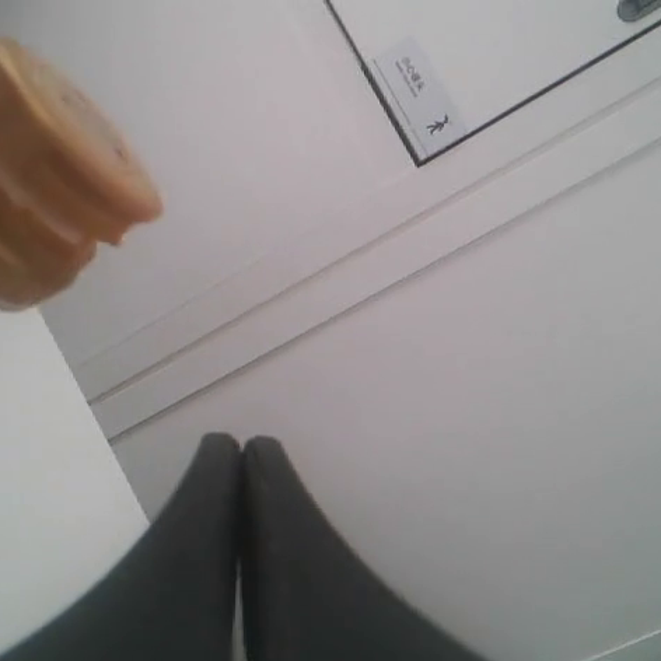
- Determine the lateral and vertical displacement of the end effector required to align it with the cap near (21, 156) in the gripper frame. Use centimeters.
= 3.4 left, 5.6 up
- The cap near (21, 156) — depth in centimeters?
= 10.9
